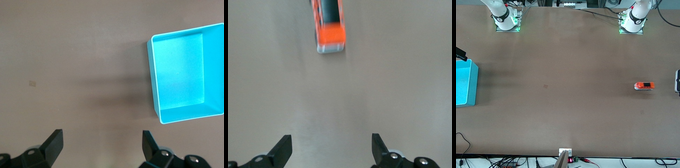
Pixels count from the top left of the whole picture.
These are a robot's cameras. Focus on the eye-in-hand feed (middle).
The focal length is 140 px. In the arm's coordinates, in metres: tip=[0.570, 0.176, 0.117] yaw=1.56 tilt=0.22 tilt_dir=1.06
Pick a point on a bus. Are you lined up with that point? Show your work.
Bus: pixel (329, 26)
Going straight down, the gripper lands at: (324, 104)
Gap right in the picture ~ 0.009 m
Gap up in the picture ~ 0.144 m
Picture right, in the arm's axes = (cos(yaw), sin(yaw)) = (cos(1.56), sin(1.56)) = (0.011, 1.000)
Picture up, in the arm's axes = (-sin(yaw), cos(yaw)) = (-1.000, 0.011)
Move = gap right * picture right + gap up * picture up = 0.009 * (0.011, 1.000) + 0.144 * (-1.000, 0.011) = (-0.144, 0.011) m
New position = tip + move = (0.570, 0.176) + (-0.144, 0.011) = (0.426, 0.187) m
Length of the move = sqrt((-0.144)**2 + 0.011**2) = 0.144 m
Lined up (within 0.02 m)? 0.144 >= 0.02, so no
